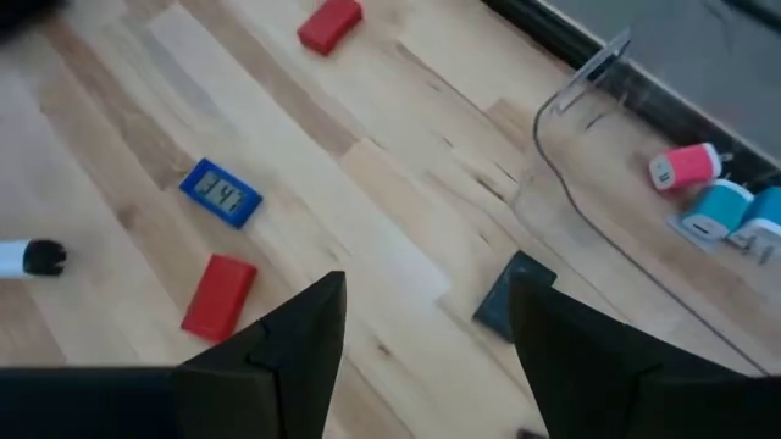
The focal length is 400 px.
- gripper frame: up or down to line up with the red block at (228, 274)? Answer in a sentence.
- To aim directly at the red block at (228, 274), the end effector must shift, in its own frame, down.
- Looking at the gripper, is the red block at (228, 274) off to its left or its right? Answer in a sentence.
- In this image, the red block at (228, 274) sits on the gripper's left.
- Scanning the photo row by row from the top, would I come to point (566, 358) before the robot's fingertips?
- No.
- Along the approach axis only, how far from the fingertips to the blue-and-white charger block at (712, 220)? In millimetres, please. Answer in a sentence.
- Along the gripper's pointing direction, the blue-and-white charger block at (712, 220) lies ahead of the fingertips by 176 mm.
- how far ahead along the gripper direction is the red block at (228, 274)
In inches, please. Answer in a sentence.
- The forward offset of the red block at (228, 274) from the gripper's fingertips along the approach axis is 7.0 in.
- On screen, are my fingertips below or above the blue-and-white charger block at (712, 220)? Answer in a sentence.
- The fingertips appear below the blue-and-white charger block at (712, 220) in the picture.
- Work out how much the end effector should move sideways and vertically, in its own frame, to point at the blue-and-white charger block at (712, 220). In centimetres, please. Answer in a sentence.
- The sideways and vertical offset from the gripper's axis to the blue-and-white charger block at (712, 220) is 22.6 cm to the right and 4.4 cm down.
